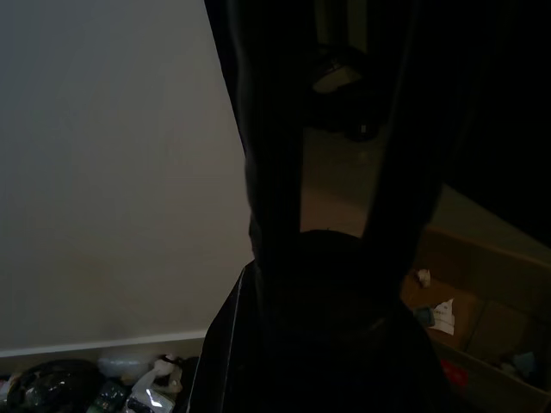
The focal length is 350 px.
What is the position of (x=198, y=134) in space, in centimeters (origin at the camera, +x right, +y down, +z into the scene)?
(-11.7, -10.7, 54.7)

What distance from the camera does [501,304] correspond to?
0.858 meters

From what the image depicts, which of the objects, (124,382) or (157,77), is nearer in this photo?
(157,77)

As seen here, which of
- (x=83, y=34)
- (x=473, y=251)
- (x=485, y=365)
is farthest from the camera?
(x=473, y=251)

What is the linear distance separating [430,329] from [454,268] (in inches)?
6.81

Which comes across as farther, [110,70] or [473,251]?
[473,251]

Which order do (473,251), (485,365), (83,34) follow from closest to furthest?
(83,34)
(485,365)
(473,251)

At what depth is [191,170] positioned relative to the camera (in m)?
0.587

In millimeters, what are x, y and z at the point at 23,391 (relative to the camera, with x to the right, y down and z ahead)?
(-617, 469, 868)

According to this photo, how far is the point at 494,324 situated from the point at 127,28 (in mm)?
968

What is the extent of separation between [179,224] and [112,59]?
300 mm

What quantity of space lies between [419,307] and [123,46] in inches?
34.52

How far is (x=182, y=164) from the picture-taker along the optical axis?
22.86 inches

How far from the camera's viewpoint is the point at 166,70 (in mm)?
488

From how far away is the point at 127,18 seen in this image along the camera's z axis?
44.8cm

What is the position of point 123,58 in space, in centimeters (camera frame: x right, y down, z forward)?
(-20.5, -20.0, 47.8)

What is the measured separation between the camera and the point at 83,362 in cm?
92.0

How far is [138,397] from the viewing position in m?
0.828

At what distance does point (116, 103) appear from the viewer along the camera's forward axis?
0.518m

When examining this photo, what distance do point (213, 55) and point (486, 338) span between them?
2.787 ft

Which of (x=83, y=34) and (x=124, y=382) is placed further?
(x=124, y=382)

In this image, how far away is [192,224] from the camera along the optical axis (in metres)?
0.658

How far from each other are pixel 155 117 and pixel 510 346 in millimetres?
890
